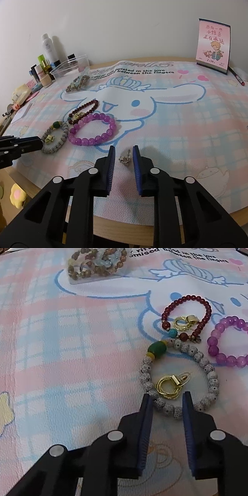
If you measured straight from pixel (44, 307) to the cartoon mat at (46, 338) with a ruler, what would you get?
Options: 44 mm | 31 mm
Answer: 44 mm
Need the closer of pixel (155, 345) and pixel (44, 307) to the camera.
Options: pixel (44, 307) | pixel (155, 345)
Answer: pixel (155, 345)
What's the depth of the cartoon mat at (46, 338) in this frame?
Options: 319 mm | 159 mm
Answer: 159 mm
Estimate how far from the lens pixel (90, 442) is.
Options: 67 mm | 116 mm | 38 mm
Answer: 116 mm
Which is closer: pixel (198, 459), pixel (244, 382)?
Options: pixel (198, 459) | pixel (244, 382)
Answer: pixel (198, 459)
